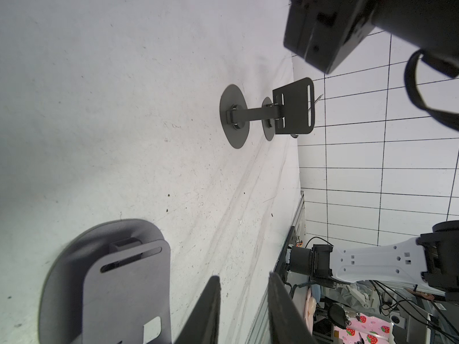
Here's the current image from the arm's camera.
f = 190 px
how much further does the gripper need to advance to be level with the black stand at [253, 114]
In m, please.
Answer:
About 0.206 metres
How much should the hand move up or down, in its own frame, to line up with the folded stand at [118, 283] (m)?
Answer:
0.027 metres down
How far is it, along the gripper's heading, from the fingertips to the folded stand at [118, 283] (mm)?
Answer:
About 18 millimetres
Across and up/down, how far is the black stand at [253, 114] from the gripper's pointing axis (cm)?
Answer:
2.2 centimetres to the right and 3.6 centimetres up
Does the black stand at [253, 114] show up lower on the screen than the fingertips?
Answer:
No
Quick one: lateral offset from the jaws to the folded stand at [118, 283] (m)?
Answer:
0.076 metres to the left
